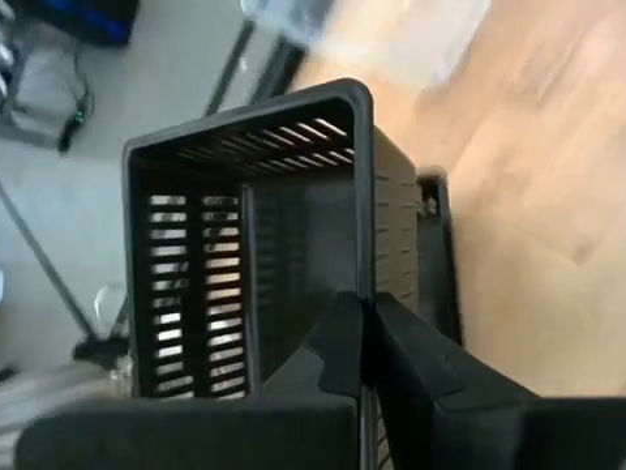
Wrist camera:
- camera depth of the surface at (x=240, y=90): 1.7 m
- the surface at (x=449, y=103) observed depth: 0.3 m
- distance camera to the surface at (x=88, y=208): 2.2 m
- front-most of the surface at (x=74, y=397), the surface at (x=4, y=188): The surface at (x=74, y=397)
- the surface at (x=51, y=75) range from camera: 2.4 m
